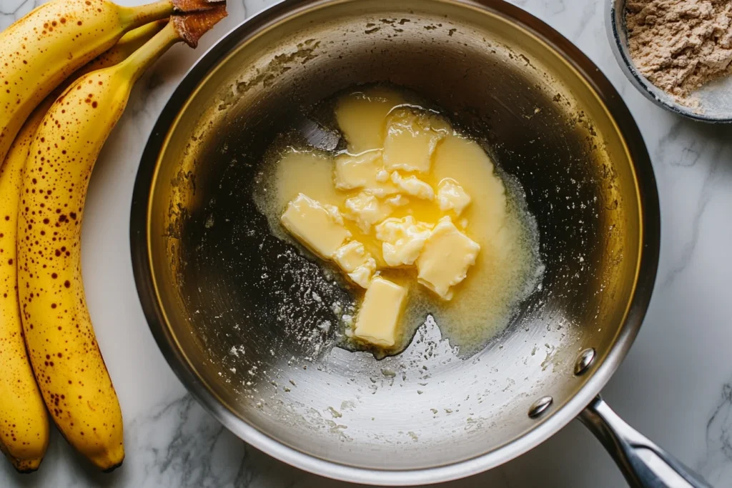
### Is the pat of butter located at (446, 258)'s width under 4 centimeters?
yes

### Give the true size of the melted butter located at (481, 219) along its longest axis. No need to be exact.
approx. 14 centimeters

### In this picture, how far from the camera is the ripe banana located at (61, 245)? No need to be exact.
approx. 37 centimeters

### Q: distance between the banana stem located at (150, 52) and the pat of butter located at (446, 258)? No need to be exact.
approx. 17 centimeters

